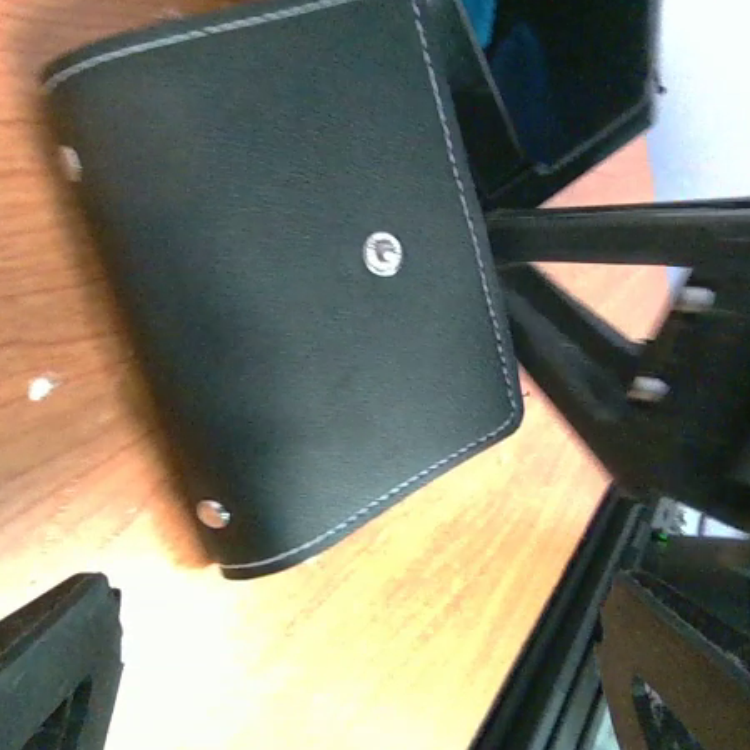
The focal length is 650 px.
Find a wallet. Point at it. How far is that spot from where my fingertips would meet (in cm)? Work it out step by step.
Where the fingertips would meet: at (357, 614), depth ≈ 9.5 cm
Wallet: at (262, 155), depth ≈ 12.2 cm
Ahead = object depth - fingertip depth = 12.2 - 9.5 = 2.7 cm
Right of the fingertips ≈ -1.7 cm
Down from the fingertips ≈ -7.6 cm
Total distance = sqrt(ahead^2 + right^2 + down^2) = sqrt(2.7^2 + (-1.7)^2 + (-7.6)^2) = 8.2 cm
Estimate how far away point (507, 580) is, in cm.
27.3
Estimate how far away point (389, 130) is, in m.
0.134
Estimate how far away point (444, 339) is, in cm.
14.6
